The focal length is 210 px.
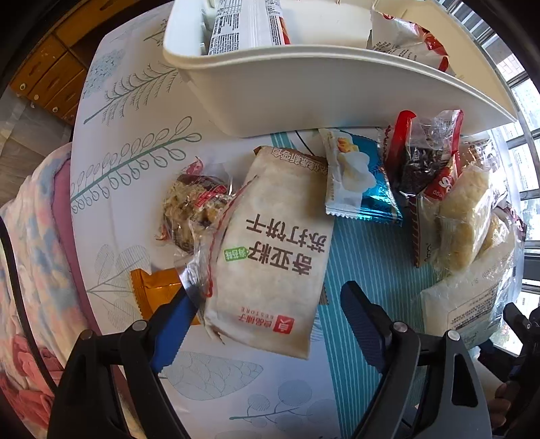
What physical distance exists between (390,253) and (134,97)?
10.47 inches

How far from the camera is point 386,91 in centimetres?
8.0

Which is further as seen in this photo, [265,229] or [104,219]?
[104,219]

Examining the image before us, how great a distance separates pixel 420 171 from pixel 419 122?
0.032 metres

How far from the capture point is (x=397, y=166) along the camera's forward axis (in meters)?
0.112

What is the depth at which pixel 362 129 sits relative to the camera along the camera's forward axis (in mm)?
142

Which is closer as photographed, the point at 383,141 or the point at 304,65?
the point at 304,65

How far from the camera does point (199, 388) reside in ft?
0.443

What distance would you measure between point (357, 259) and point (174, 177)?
14.6cm

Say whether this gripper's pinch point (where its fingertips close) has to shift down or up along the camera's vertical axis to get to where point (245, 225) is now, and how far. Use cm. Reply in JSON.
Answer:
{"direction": "up", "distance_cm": 3.7}

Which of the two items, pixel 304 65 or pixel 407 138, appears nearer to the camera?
pixel 304 65

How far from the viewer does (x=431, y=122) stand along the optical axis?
9.8 centimetres

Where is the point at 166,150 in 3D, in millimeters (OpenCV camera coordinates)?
(-79, -61, 138)

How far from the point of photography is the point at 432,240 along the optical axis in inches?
4.42

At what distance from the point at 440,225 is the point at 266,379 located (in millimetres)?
172

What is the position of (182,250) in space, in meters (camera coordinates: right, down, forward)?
(-0.048, 0.012, 0.109)

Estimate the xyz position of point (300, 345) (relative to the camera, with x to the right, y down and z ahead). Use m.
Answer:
(0.017, 0.061, 0.096)

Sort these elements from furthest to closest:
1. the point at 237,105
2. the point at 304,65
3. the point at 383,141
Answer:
the point at 383,141 > the point at 237,105 > the point at 304,65

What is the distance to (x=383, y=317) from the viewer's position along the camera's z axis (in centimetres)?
7.5

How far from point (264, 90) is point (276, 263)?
0.276 ft

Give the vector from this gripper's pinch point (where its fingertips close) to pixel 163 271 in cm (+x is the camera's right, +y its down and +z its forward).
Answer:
(-7.6, -0.4, 0.4)

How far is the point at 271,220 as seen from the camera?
110 millimetres

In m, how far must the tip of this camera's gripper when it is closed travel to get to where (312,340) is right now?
0.060

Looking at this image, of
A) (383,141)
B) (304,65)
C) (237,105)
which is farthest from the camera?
(383,141)

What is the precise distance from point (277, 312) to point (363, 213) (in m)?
0.069

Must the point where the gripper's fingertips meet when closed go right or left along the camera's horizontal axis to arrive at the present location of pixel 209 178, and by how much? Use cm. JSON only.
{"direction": "left", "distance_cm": 3.3}

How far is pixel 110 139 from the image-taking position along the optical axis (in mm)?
136
